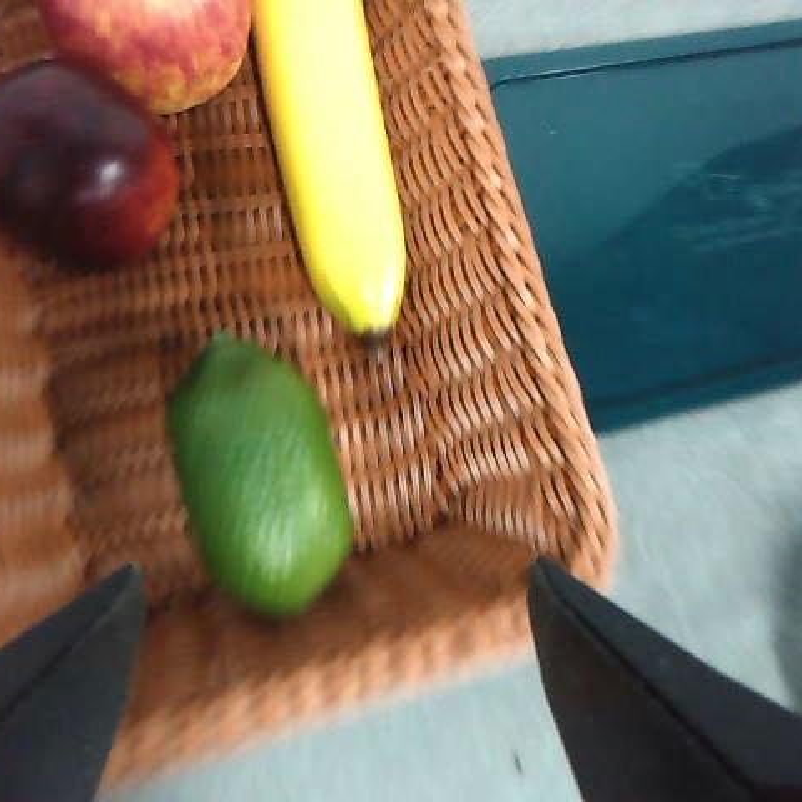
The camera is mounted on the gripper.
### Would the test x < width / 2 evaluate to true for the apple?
yes

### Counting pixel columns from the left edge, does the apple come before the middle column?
yes

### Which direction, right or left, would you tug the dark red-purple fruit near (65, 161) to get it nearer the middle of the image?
right

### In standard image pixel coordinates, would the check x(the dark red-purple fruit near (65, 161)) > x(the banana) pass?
no

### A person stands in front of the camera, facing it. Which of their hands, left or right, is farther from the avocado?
left

